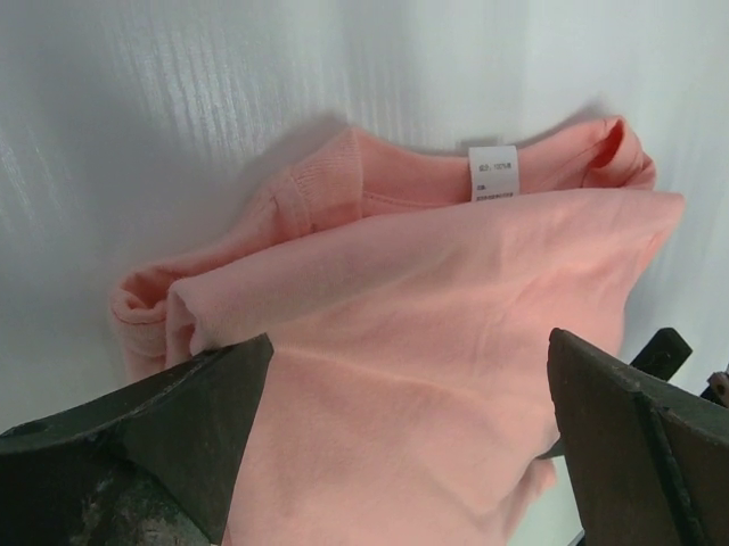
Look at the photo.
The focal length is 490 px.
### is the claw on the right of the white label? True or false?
False.

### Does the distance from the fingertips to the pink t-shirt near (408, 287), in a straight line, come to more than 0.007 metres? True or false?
True.

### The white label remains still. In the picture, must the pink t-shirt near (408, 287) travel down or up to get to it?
Up.

